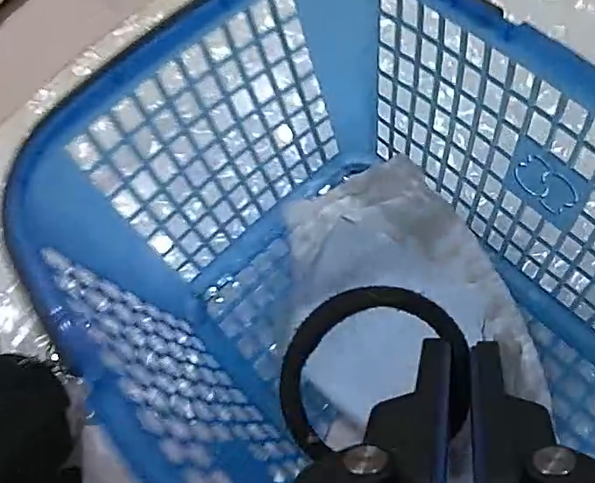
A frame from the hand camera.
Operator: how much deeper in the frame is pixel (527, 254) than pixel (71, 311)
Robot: 7.9 centimeters.
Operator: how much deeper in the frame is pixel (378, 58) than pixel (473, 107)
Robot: 3.1 centimeters.
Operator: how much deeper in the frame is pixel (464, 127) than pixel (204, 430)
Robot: 4.2 centimeters.
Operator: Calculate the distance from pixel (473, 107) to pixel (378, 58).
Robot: 5.5 centimeters.
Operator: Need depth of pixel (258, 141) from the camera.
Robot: 25.8 centimeters.
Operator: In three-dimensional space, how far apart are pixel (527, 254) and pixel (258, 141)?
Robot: 13.9 centimeters.
